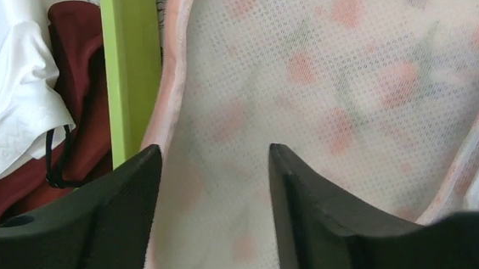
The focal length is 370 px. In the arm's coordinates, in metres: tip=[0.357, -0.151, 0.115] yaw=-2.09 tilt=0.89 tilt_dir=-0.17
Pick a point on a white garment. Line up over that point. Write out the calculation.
White garment: pixel (5, 50)
Spot straight below the gripper: (278, 125)
Offset right in the picture ≈ -0.143 m
Offset up in the picture ≈ 0.047 m
Picture right, in the arm's axes = (cos(yaw), sin(yaw)) = (cos(-2.09), sin(-2.09)) = (-0.496, -0.868)
Picture up, in the arm's axes = (-sin(yaw), cos(yaw)) = (0.868, -0.496)
Move = offset right · picture right + offset up · picture up = -0.143 · (-0.496, -0.868) + 0.047 · (0.868, -0.496) = (0.112, 0.101) m
Goal = tip + move = (0.357, -0.151) + (0.112, 0.101) = (0.469, -0.050) m
Length of the move = √(0.112² + 0.101²) = 0.151 m
Lined up already (within 0.02 m)? 0.151 ≥ 0.02, so no
